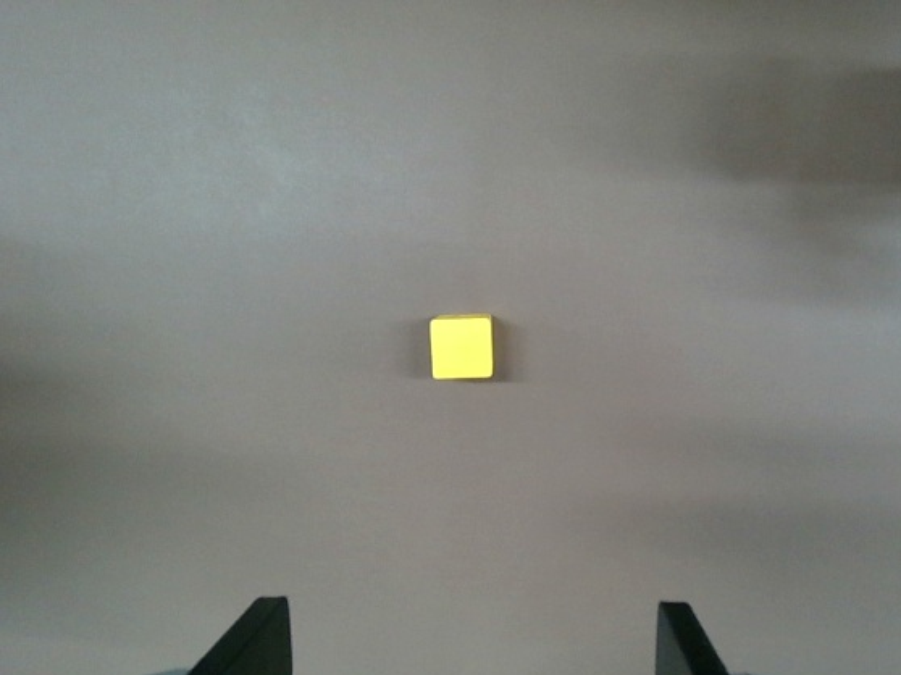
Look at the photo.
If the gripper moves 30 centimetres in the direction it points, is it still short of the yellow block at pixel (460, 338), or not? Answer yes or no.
yes
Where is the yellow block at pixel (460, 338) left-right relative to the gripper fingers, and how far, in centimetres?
left: 3.5 centimetres
